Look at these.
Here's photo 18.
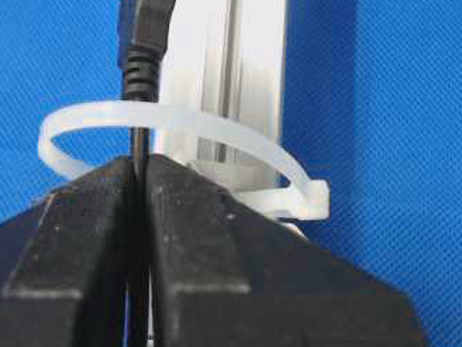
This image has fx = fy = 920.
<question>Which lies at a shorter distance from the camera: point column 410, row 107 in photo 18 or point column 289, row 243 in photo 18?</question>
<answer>Point column 289, row 243 in photo 18</answer>
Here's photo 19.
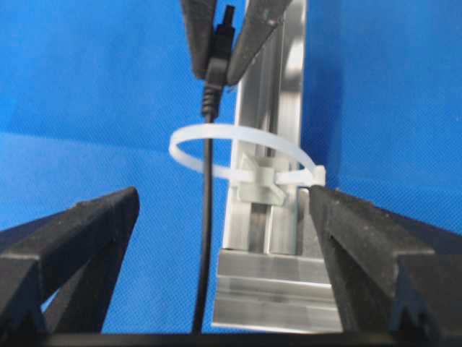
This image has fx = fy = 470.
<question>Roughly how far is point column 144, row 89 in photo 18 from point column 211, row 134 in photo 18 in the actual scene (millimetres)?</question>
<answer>~15 mm</answer>
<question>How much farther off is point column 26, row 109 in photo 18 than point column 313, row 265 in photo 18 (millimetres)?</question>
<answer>~148 mm</answer>
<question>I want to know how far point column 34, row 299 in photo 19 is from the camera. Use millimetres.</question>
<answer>~81 mm</answer>
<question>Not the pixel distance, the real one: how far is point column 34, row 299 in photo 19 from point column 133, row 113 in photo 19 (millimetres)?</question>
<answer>~170 mm</answer>
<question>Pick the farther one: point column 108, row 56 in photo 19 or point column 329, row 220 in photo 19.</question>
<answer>Point column 108, row 56 in photo 19</answer>
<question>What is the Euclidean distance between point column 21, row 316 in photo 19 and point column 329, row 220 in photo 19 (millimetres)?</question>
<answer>~88 mm</answer>
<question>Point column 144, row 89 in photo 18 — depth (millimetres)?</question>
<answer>~163 mm</answer>
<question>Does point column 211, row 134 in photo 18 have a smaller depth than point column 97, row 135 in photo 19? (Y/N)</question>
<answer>Y</answer>
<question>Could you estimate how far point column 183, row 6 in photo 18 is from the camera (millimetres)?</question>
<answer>~225 mm</answer>
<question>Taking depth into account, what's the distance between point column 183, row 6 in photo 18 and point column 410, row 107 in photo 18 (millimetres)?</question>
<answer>~68 mm</answer>
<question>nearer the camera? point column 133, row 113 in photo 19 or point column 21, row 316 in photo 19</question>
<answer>Point column 21, row 316 in photo 19</answer>
